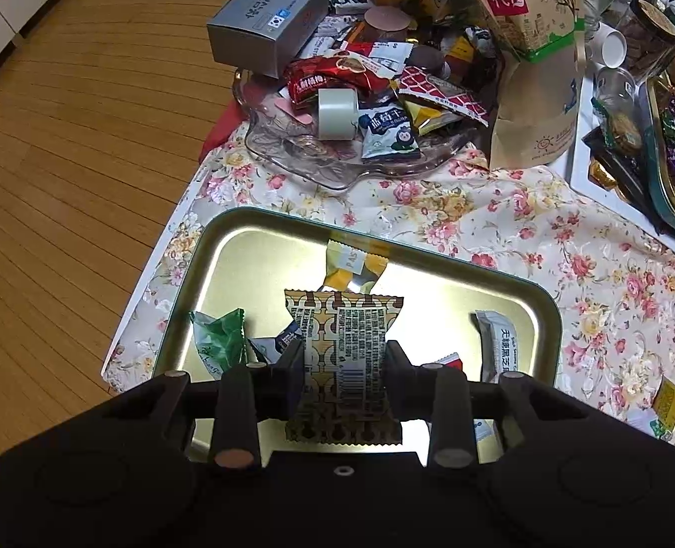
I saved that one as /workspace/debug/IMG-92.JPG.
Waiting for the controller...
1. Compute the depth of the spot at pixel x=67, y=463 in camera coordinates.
roughly 1.9 inches
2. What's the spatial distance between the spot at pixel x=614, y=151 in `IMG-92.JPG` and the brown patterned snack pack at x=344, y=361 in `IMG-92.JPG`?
roughly 14.6 inches
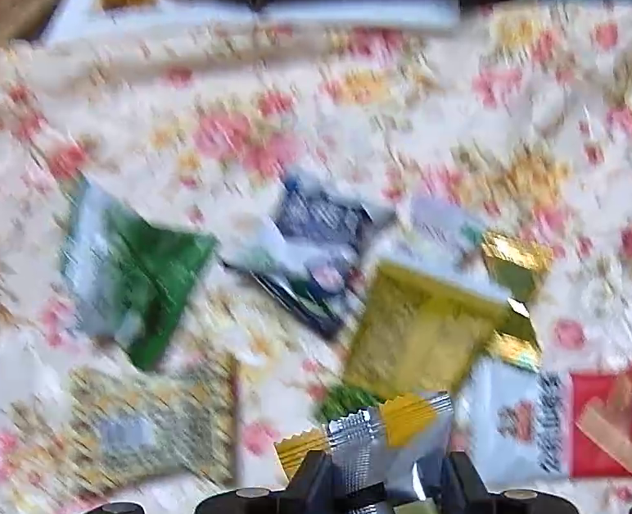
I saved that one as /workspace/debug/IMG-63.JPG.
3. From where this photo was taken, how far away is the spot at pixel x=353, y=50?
roughly 11.5 inches
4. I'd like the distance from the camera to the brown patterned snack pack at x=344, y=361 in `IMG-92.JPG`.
roughly 5.6 inches
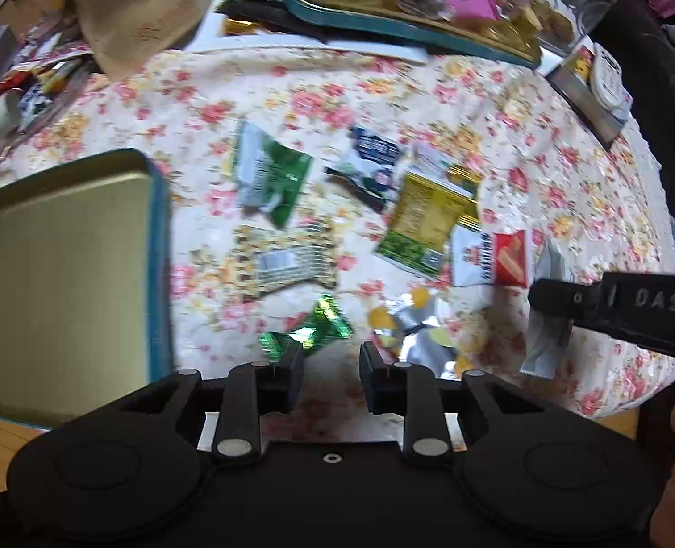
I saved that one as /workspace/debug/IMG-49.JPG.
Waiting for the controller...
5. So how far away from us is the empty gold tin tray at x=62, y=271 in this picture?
roughly 8.0 inches
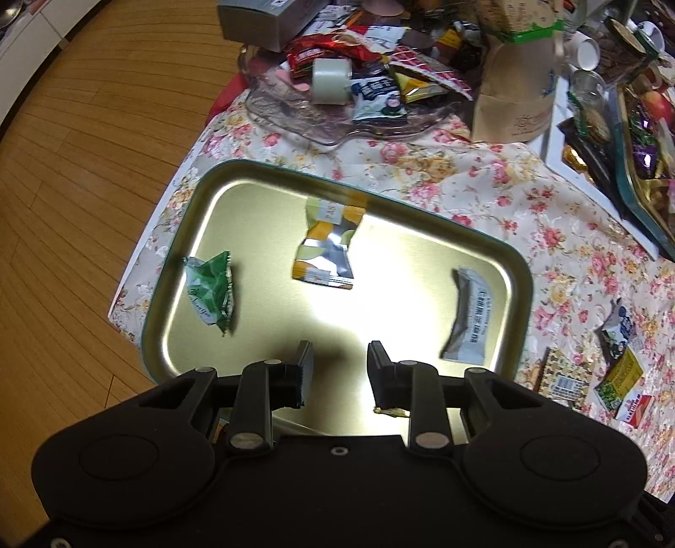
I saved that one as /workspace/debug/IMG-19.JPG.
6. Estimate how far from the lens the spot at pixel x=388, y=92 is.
roughly 10.0 inches
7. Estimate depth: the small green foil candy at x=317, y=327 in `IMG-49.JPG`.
roughly 8.5 inches
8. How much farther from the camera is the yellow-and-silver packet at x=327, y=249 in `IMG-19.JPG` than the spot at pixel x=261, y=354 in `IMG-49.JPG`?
1.4 inches
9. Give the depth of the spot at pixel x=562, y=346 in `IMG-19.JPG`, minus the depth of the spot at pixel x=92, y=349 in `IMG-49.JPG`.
2.3 inches
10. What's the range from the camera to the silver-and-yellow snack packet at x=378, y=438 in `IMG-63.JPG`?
roughly 5.8 inches
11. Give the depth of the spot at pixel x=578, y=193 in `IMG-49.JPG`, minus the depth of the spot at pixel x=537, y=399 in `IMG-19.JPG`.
8.1 inches
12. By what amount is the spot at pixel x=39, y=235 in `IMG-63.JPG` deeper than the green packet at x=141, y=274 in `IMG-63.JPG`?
roughly 1.6 inches
